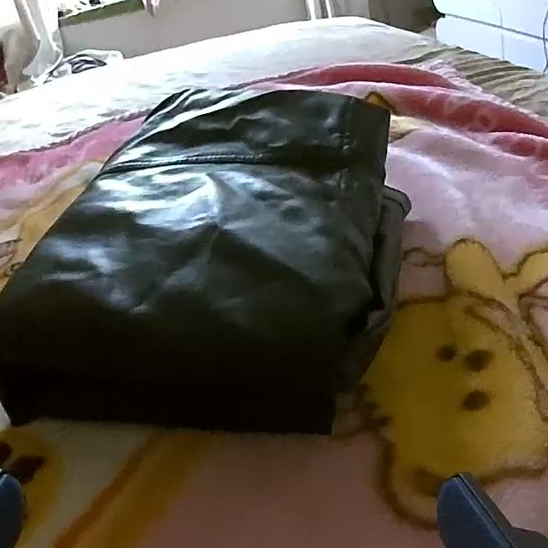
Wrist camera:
Against the black leather-look garment seen at 218,285, is the dresser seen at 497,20 down or up in the picture? Format: JSON
Answer:
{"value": "up"}
Does the dresser have to shift right or left so it's in the horizontal middle of the photo? Format: JSON
Answer:
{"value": "left"}
I need the black leather-look garment seen at 218,285 at the dresser. Do I move it left or right in the picture? Format: JSON
Answer:
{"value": "right"}
When the black leather-look garment seen at 218,285 is the comparison point, does the dresser sit closer to the camera or farther from it? Format: JSON
Answer:
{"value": "farther"}
Does the black leather-look garment seen at 218,285 exceed the width that fits between gripper fingers opened to 100 millimetres? Format: JSON
Answer:
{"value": true}
